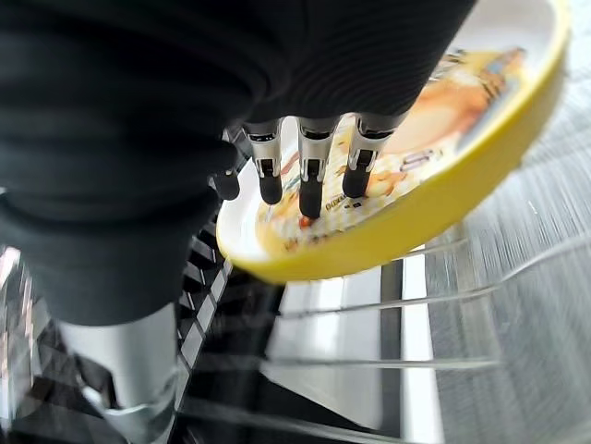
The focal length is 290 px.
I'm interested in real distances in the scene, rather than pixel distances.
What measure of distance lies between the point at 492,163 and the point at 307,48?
0.07 m

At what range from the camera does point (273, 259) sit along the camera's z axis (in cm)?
12.7

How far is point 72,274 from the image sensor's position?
0.06 metres

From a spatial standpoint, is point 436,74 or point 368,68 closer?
point 368,68

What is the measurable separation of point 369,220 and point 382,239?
12mm

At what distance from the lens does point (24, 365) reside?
160 mm

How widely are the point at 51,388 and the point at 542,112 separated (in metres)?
0.26

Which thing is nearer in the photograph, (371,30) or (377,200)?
(371,30)

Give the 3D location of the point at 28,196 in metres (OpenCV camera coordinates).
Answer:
(-0.046, -0.007, 0.053)

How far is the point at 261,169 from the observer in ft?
0.52

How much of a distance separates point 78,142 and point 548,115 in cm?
14.3

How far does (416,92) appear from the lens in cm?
9.0

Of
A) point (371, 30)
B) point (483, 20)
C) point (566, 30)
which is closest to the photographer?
point (371, 30)

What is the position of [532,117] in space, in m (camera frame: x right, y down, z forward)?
(0.084, -0.040, 0.096)

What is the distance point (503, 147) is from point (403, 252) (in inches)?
1.93

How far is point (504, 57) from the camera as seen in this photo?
0.474ft

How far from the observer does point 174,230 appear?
2.49 inches

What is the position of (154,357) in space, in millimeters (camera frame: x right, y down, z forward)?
(-36, 34, 84)

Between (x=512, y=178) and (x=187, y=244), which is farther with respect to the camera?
(x=512, y=178)

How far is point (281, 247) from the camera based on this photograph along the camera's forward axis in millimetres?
175

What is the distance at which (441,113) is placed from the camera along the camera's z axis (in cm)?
15.7

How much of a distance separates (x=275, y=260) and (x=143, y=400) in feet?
0.22

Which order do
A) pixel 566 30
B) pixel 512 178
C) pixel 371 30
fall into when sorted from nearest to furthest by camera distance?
pixel 371 30, pixel 566 30, pixel 512 178
